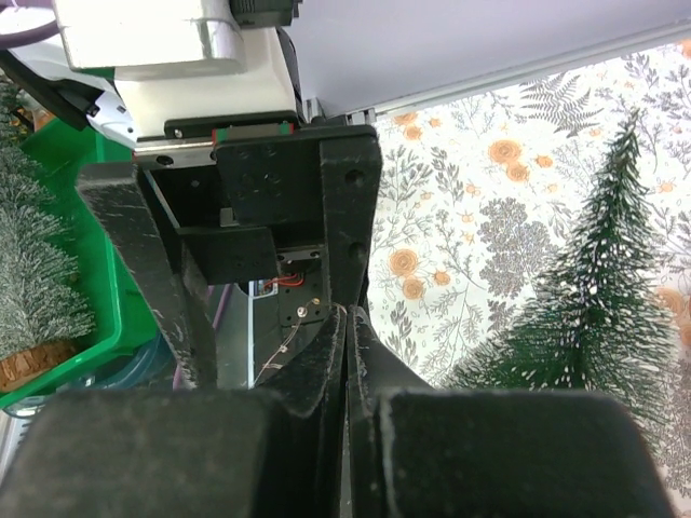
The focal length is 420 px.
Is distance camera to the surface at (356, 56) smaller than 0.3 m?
No
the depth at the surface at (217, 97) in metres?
0.148 m
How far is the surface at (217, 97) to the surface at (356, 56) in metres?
0.602 m
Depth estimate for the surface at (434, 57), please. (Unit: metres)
0.692 m
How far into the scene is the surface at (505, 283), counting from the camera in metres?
0.525 m
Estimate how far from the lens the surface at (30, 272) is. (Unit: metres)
0.517 m
